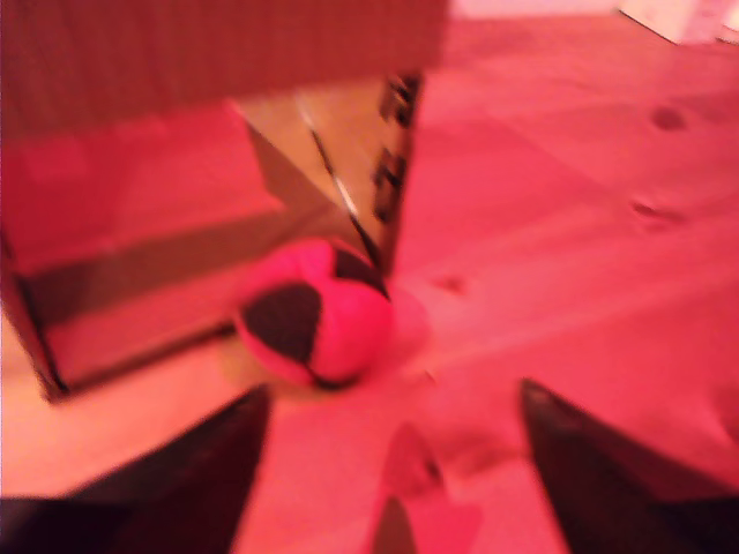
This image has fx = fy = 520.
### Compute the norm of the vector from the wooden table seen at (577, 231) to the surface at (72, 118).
~12.2 inches

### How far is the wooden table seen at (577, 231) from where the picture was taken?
~13.7 inches

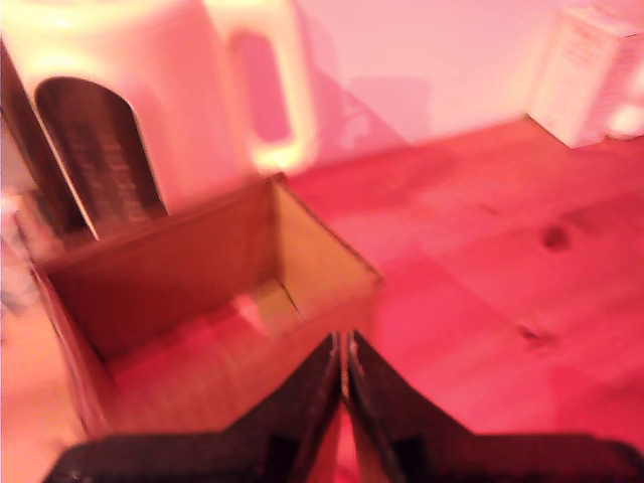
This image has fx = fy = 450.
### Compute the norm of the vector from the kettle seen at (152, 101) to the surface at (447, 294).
~11.9 inches

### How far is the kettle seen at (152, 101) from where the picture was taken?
~13.3 inches

